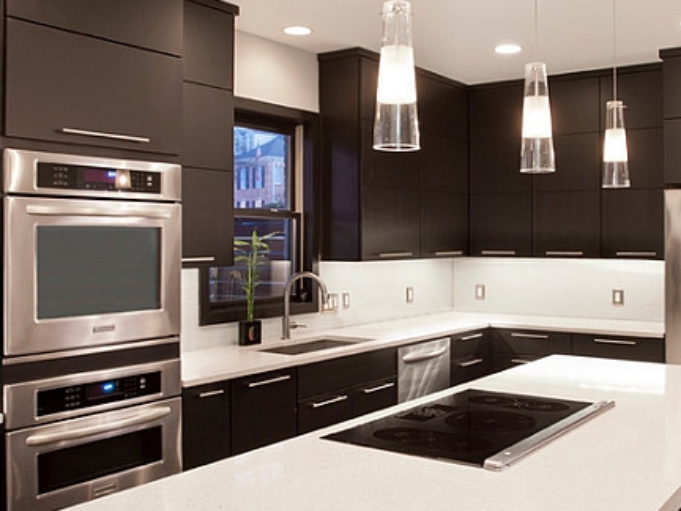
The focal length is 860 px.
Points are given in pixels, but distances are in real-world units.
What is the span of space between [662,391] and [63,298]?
7.01 feet

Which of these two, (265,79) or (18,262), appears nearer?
(18,262)

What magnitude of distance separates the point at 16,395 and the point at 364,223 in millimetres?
2611

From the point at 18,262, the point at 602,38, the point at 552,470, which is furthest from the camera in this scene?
the point at 602,38

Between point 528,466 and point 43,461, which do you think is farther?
point 43,461

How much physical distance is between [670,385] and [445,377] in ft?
7.33

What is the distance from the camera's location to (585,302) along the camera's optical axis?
6.03 metres

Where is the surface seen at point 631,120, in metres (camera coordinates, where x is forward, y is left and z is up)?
(5.50, -1.87, 0.86)

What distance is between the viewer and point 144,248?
330cm

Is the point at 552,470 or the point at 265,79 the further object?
the point at 265,79

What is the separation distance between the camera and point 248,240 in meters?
4.79

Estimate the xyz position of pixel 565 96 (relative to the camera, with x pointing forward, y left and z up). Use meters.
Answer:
(5.77, -1.51, 1.05)

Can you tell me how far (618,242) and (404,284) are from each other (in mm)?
1478

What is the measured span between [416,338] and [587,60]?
2065 millimetres

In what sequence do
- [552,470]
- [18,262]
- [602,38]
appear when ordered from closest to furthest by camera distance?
[552,470] → [18,262] → [602,38]

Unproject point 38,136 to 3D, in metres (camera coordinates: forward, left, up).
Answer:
(2.95, 0.99, 0.39)

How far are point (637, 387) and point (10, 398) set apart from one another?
7.20 ft

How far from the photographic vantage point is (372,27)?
4619 millimetres

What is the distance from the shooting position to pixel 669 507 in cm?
175

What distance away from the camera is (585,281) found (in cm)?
603

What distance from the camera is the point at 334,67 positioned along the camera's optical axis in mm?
5142

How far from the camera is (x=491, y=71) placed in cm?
572

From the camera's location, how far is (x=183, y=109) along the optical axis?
150 inches
